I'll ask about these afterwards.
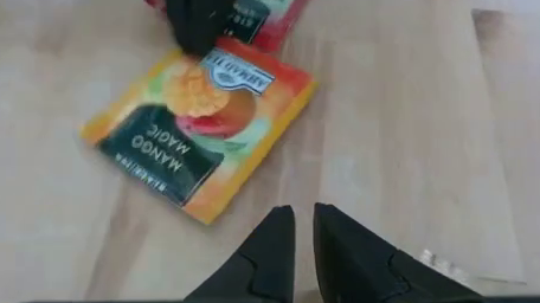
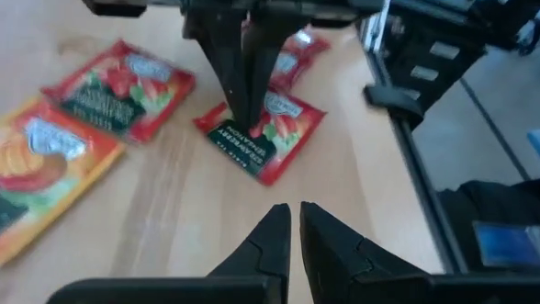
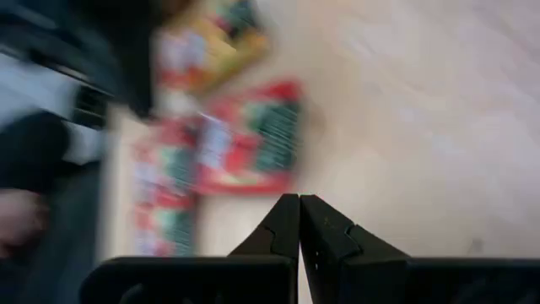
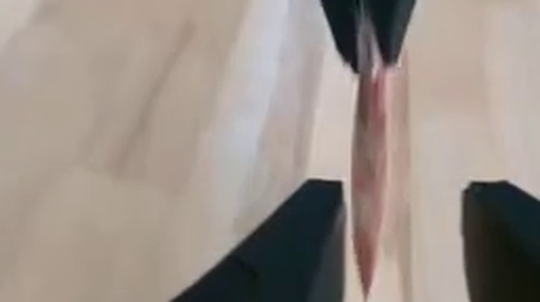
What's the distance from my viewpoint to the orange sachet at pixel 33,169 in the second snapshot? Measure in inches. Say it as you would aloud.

six inches

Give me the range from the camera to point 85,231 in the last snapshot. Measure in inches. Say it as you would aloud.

ten inches

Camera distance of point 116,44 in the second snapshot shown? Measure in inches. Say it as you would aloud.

eight inches

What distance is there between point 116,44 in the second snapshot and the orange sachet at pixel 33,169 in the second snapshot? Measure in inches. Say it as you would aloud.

four inches

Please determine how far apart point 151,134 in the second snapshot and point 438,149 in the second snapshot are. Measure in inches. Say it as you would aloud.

seventy inches

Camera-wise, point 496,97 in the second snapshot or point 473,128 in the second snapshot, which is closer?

point 473,128 in the second snapshot

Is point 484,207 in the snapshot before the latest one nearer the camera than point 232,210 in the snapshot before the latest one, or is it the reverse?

point 484,207 in the snapshot before the latest one

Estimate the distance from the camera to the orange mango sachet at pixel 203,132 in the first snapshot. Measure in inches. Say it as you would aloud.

six inches

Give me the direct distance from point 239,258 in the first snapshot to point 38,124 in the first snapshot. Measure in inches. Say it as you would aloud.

five inches

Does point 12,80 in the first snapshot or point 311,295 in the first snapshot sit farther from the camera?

point 12,80 in the first snapshot

